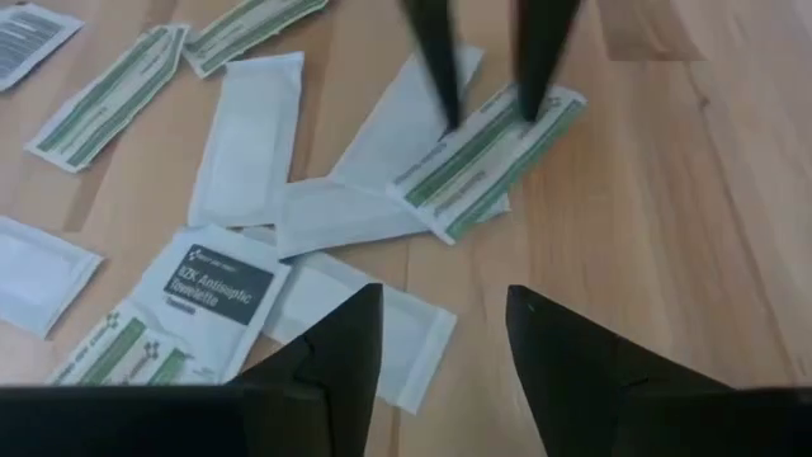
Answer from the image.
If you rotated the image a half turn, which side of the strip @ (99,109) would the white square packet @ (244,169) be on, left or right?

left

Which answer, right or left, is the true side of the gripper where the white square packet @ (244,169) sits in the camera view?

left

